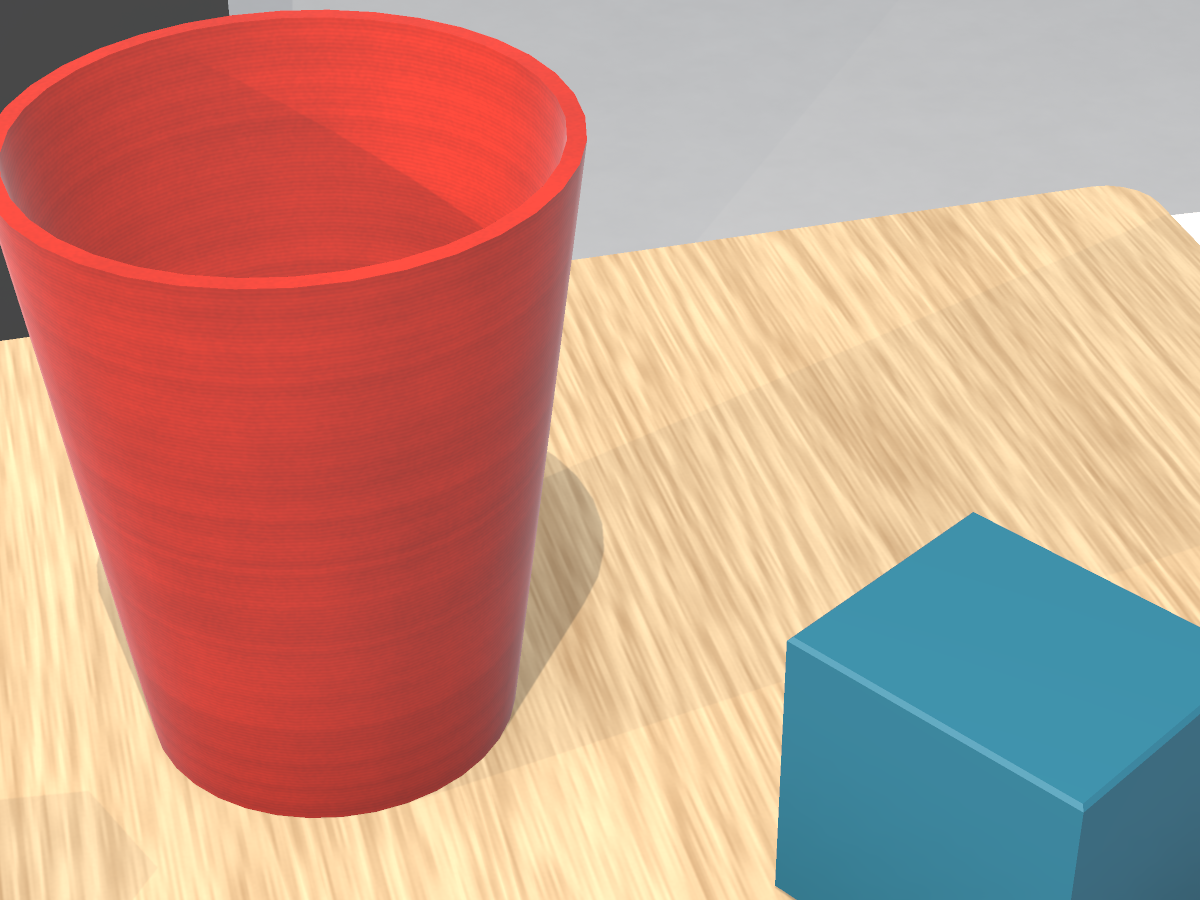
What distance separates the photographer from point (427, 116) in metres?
0.401

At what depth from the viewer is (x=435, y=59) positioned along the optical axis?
1.298 feet

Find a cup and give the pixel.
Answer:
(305, 412)

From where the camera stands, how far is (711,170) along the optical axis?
236.6 centimetres

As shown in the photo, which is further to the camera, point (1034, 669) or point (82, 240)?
point (82, 240)

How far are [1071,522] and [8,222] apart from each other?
21.8cm

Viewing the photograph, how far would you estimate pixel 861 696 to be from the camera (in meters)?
0.349

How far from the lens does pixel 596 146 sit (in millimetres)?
2409

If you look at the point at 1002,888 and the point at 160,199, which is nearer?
the point at 1002,888

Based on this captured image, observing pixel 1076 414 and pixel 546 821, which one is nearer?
pixel 546 821

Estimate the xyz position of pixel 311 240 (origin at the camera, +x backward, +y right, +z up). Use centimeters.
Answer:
(-41.6, -4.9, 3.6)

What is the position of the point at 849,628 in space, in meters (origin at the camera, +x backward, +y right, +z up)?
(-0.358, 0.037, -0.026)

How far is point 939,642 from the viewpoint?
13.96 inches

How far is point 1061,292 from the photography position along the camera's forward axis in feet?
1.760

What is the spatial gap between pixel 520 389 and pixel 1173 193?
2.051 metres

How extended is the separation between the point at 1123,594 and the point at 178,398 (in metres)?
0.143

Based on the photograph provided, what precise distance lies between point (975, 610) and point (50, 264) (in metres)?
0.143

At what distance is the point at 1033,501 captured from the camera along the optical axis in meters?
0.471
